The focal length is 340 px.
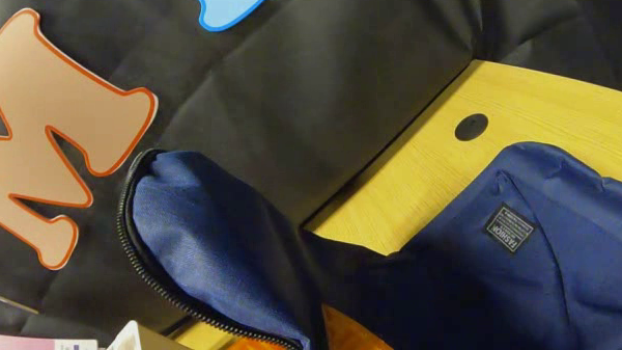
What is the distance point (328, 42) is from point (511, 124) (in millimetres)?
289

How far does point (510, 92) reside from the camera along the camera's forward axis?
43.2 cm

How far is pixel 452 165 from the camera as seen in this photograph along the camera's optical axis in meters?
0.430

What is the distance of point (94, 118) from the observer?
0.373 meters

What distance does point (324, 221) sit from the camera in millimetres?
545

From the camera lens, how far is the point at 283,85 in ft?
1.451

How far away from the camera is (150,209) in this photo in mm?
108

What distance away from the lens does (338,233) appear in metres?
0.503

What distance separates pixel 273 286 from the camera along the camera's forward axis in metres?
0.104

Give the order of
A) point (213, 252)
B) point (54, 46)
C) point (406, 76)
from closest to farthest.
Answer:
point (213, 252)
point (54, 46)
point (406, 76)

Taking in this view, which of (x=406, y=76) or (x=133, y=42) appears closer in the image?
(x=133, y=42)

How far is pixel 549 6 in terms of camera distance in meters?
0.418

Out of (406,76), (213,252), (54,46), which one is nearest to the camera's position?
(213,252)

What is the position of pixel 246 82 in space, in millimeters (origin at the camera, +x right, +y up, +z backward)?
(-87, 141, -426)

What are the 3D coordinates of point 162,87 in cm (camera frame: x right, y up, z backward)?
(-19.7, 13.0, -39.5)

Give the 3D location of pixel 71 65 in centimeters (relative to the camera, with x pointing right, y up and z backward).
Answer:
(-32.3, 16.4, -33.8)

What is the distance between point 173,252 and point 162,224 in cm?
1.2

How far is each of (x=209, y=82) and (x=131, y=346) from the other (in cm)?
46.5

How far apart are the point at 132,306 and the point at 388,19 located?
71.8 cm

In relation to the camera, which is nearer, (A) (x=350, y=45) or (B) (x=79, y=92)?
(B) (x=79, y=92)

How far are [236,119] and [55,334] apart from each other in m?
0.632

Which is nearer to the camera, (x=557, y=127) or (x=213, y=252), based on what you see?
(x=213, y=252)

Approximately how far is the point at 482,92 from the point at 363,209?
0.959ft
